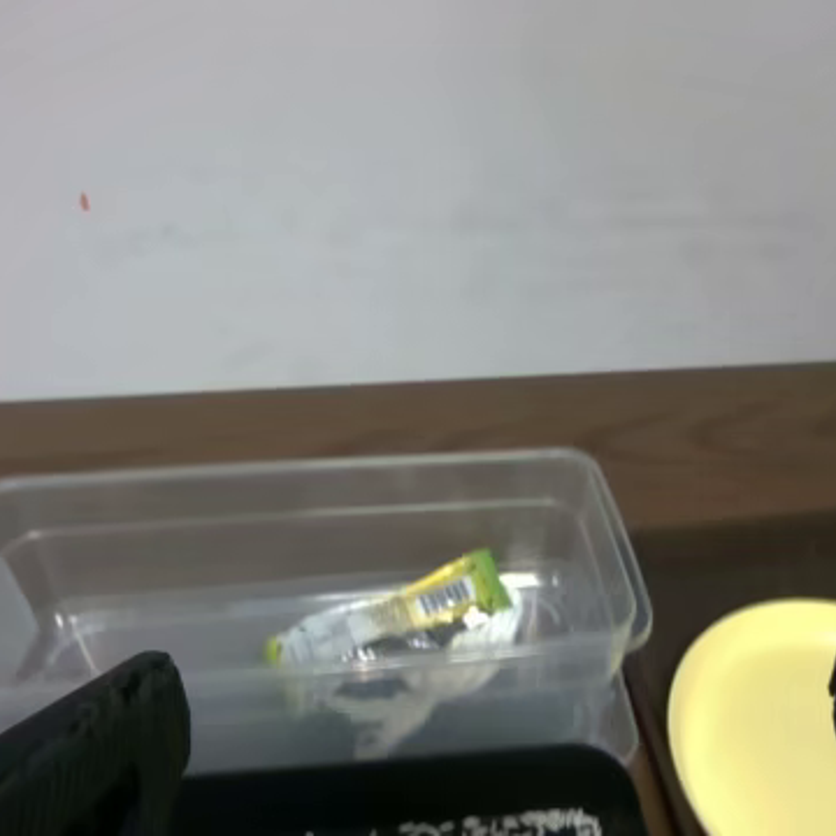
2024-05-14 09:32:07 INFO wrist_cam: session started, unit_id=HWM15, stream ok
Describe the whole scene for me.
A clear plastic container sits on a dark brown wooden surface against a plain whitish wall, with a crumpled yellow, green and white wrapper inside it. A round pale yellow dish or lid is partly in view at the lower right. Dark parts, likely the gripper, and a black object with blurry light writing are along the bottom edge.
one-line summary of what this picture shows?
A slightly blurry view of a clear plastic tub with a crumpled wrapper in it, next to a round yellow dish-like object on a dark brown surface.
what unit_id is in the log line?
HWM15
What's the spacing between the jaw tips and the green-and-yellow wrapper seen at (395, 614)? In cm, please. Return JSON.
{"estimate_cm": 31.0}
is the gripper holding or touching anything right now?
Nothing that I can see
